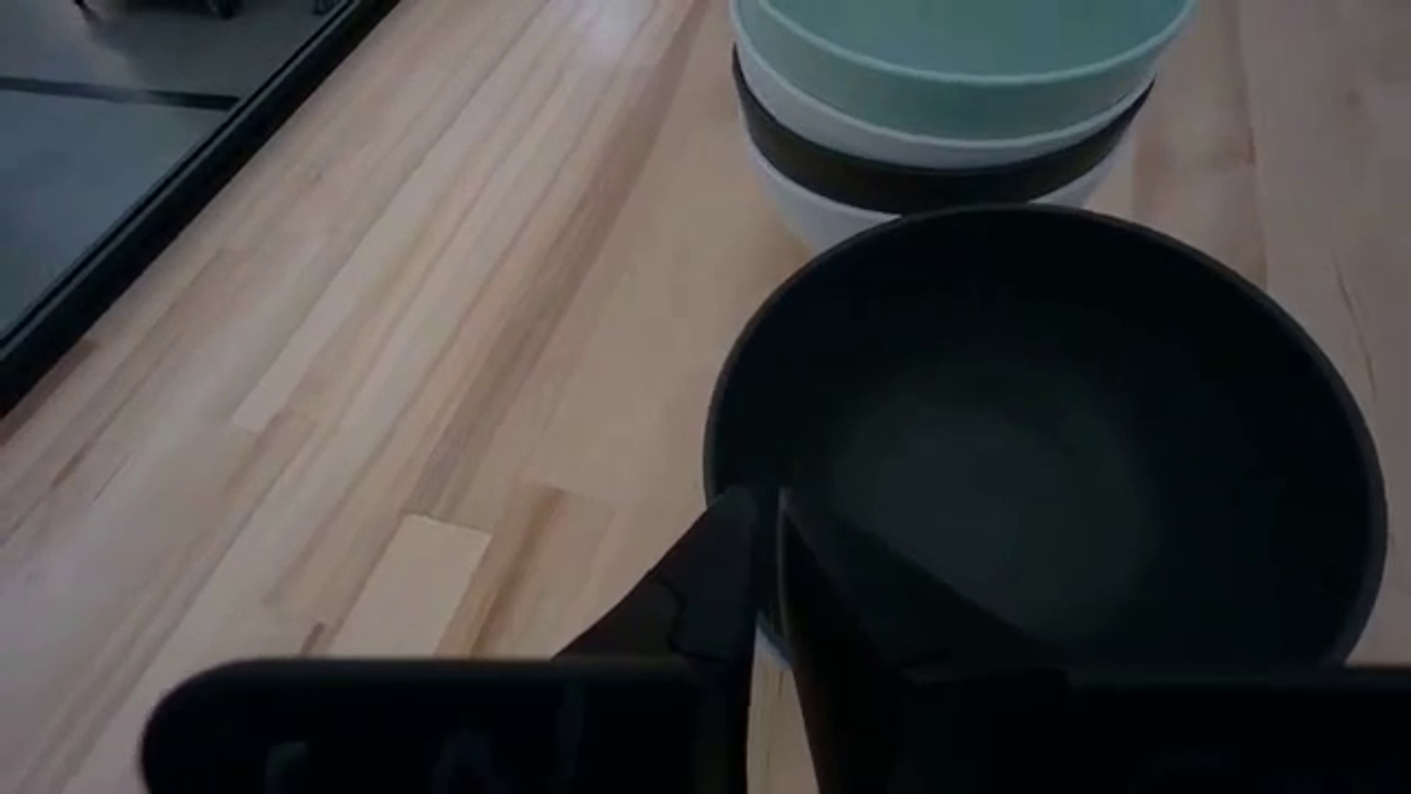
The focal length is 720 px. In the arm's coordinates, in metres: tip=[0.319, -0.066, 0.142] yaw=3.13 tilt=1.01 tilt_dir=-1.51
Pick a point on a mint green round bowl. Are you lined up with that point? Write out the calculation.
Mint green round bowl: pixel (878, 73)
Going straight down, the gripper lands at: (798, 750)
Offset right in the image ~ 0.037 m
Offset up in the image ~ 0.149 m
Image right, in the arm's axes = (cos(yaw), sin(yaw)) = (cos(3.13), sin(3.13)) = (-1.000, 0.012)
Image up, in the arm's axes = (-sin(yaw), cos(yaw)) = (-0.012, -1.000)
Move = offset right * image right + offset up * image up = 0.037 * (-1.000, 0.012) + 0.149 * (-0.012, -1.000) = (-0.039, -0.149) m
Goal = tip + move = (0.319, -0.066) + (-0.039, -0.149) = (0.280, -0.215) m
Distance to move = sqrt((-0.039)**2 + (-0.149)**2) = 0.154 m
Lined up (within 0.02 m)? 0.154 >= 0.02, so no
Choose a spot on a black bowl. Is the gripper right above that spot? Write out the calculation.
Black bowl: pixel (1026, 389)
Going straight down, the gripper lands at: (798, 750)
Offset right in the image ~ 0.083 m
Offset up in the image ~ 0.096 m
Image right, in the arm's axes = (cos(yaw), sin(yaw)) = (cos(3.13), sin(3.13)) = (-1.000, 0.012)
Image up, in the arm's axes = (-sin(yaw), cos(yaw)) = (-0.012, -1.000)
Move = offset right * image right + offset up * image up = 0.083 * (-1.000, 0.012) + 0.096 * (-0.012, -1.000) = (-0.084, -0.095) m
Goal = tip + move = (0.319, -0.066) + (-0.084, -0.095) = (0.235, -0.161) m
Distance to move = sqrt((-0.084)**2 + (-0.095)**2) = 0.127 m
Lined up (within 0.02 m)? 0.127 >= 0.02, so no
